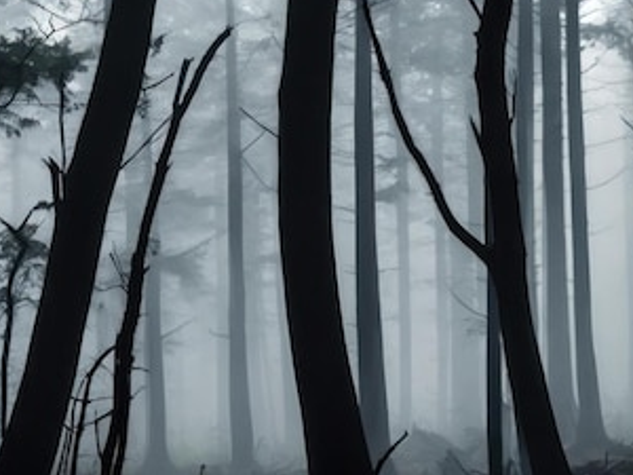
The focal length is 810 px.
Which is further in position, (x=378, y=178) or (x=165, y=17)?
(x=378, y=178)

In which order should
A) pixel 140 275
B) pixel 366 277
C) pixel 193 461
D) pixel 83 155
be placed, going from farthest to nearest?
pixel 193 461 > pixel 366 277 > pixel 83 155 > pixel 140 275

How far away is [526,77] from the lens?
19300 millimetres

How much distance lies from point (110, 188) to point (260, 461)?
19.2 m

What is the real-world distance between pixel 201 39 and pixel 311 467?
24286 mm

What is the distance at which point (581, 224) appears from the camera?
19.0m

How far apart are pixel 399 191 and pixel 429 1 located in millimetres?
6170

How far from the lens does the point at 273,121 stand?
29.7 meters

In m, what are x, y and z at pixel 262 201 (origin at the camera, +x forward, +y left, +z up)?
(36.08, 2.41, 1.60)

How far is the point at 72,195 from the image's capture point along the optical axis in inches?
216

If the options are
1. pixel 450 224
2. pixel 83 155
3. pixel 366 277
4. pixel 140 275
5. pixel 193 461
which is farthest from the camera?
pixel 193 461

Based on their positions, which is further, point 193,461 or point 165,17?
point 165,17

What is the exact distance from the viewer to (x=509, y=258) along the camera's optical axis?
716 cm

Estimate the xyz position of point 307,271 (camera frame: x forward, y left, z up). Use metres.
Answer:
(5.81, 0.08, -0.24)

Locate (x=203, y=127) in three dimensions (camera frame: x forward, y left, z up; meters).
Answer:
(28.92, 4.06, 3.95)

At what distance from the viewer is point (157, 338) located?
67.6 feet

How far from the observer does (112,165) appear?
18.6 feet

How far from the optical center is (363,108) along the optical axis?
15649 mm

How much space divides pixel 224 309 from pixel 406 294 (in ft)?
25.7

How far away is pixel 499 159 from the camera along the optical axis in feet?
23.9

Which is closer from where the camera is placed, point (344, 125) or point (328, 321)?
point (328, 321)

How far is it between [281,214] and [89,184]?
140 centimetres

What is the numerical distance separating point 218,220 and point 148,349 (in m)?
14.3
